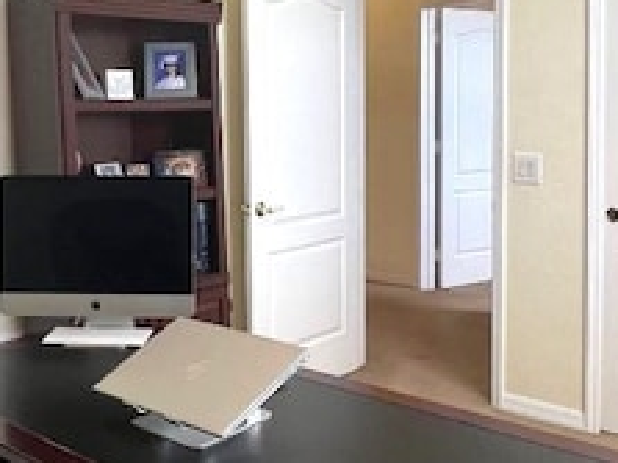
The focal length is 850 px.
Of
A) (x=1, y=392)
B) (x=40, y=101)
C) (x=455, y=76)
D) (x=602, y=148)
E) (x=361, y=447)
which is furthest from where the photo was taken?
(x=455, y=76)

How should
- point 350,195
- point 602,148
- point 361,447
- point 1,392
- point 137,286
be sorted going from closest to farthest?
point 361,447
point 1,392
point 137,286
point 602,148
point 350,195

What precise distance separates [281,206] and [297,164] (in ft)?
0.69

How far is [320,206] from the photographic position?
3910 mm

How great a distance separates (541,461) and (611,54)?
2269mm

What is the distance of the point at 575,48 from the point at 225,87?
1457mm

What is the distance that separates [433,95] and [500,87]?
2.50 metres

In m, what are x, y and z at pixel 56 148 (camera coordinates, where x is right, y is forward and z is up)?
(-0.84, 2.78, 0.28)

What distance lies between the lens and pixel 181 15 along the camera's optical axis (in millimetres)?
3056

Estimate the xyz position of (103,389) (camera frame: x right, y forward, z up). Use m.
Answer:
(-0.40, 1.67, -0.30)

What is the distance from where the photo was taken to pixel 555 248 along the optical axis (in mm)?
3582

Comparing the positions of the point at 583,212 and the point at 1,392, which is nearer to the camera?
the point at 1,392

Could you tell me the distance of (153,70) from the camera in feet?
10.2

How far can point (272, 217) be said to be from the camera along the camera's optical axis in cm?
367

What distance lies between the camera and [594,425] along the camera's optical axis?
142 inches

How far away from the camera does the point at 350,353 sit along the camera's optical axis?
4256 mm

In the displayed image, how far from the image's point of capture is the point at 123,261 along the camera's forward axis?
227 cm

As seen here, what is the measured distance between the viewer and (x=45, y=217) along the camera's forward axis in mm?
2295

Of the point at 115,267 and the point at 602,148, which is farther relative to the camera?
the point at 602,148

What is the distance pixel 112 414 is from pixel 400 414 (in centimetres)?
57

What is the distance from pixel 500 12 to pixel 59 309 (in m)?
2.26

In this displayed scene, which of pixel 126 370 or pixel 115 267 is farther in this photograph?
pixel 115 267

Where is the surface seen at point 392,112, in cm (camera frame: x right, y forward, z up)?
(60, 616, 88)
